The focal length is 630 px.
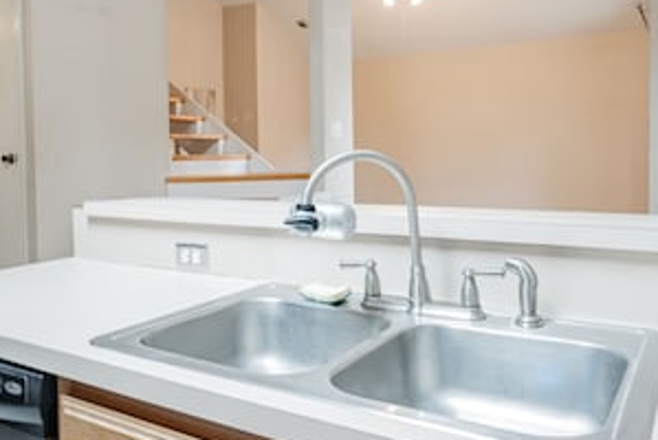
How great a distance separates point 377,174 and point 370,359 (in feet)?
23.8

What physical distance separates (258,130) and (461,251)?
250 inches

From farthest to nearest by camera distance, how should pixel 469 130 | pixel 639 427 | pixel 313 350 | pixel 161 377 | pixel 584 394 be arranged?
pixel 469 130 → pixel 313 350 → pixel 584 394 → pixel 161 377 → pixel 639 427

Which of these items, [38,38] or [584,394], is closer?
[584,394]

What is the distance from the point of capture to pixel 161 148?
416 cm

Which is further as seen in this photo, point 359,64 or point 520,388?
point 359,64

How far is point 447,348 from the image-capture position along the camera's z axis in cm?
122

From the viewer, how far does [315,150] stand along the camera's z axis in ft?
13.8

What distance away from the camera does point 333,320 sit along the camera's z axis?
1337 millimetres

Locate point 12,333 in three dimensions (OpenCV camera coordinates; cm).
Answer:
(-59, 21, 114)

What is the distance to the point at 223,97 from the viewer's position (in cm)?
754

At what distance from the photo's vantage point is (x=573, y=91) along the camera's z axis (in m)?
7.29

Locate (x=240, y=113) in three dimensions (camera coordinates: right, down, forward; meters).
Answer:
(-1.09, -1.31, 7.49)

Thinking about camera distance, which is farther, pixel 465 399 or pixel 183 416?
pixel 465 399

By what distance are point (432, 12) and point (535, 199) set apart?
2536mm

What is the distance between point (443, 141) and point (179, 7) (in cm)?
365

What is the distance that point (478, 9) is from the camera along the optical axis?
22.5ft

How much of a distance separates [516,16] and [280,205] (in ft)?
19.9

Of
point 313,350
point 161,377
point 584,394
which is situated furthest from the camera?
point 313,350

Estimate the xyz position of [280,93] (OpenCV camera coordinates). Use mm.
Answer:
(-631, -1618, 7821)

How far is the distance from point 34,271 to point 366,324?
1.00m

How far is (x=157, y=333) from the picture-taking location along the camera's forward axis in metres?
1.19

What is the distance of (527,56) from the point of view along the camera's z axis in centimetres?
746
